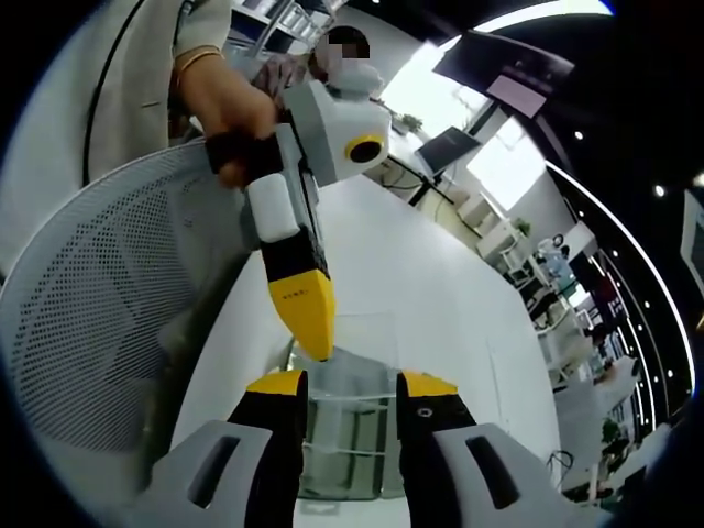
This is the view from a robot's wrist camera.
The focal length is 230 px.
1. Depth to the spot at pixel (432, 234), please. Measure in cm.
Approximately 72.0 centimeters.
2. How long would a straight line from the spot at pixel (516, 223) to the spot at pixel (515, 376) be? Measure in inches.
The distance is about 154.8 inches.
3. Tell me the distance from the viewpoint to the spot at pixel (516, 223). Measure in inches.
About 132.1 inches from the camera.
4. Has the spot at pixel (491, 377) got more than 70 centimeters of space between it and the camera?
Nope.
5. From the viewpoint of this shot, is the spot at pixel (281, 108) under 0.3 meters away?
Yep.
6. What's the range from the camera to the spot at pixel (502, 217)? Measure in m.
About 3.620 meters.
